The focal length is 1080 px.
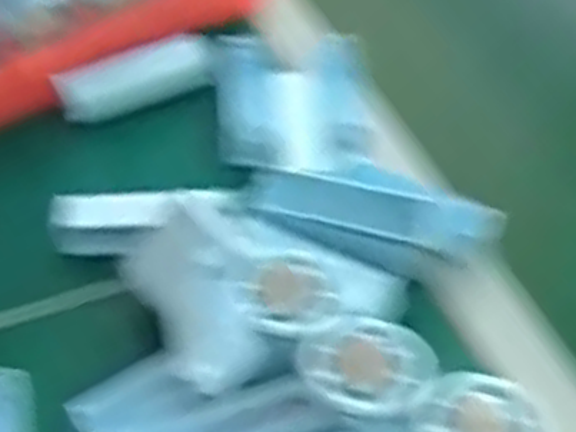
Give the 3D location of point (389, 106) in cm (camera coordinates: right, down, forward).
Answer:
(12.6, -13.7, 135.5)

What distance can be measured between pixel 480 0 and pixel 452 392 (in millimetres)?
824

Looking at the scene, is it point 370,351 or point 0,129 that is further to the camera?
point 0,129

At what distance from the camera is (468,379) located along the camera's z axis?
531 mm

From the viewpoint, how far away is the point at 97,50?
0.754 meters

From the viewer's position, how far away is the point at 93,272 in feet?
2.168

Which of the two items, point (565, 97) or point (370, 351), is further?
point (565, 97)

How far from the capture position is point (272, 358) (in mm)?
548

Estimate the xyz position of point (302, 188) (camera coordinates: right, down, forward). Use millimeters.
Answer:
(8, -17, 643)

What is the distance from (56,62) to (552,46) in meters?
0.720

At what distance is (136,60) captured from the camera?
0.740 meters

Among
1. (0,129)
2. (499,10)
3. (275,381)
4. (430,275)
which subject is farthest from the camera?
(499,10)

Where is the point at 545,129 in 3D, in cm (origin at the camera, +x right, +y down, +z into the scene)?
(31.0, -10.5, 132.1)

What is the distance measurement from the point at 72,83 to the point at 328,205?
206 mm

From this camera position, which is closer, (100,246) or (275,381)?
(275,381)

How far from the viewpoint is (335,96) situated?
70.9 cm

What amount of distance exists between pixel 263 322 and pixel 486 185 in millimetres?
867

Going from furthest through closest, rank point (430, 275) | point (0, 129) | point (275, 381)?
point (0, 129)
point (430, 275)
point (275, 381)

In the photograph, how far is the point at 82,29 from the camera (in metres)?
0.746

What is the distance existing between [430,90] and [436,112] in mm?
33

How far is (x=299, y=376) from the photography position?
542 mm

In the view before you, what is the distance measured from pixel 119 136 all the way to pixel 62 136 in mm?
40

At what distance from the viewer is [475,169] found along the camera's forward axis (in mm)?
1384
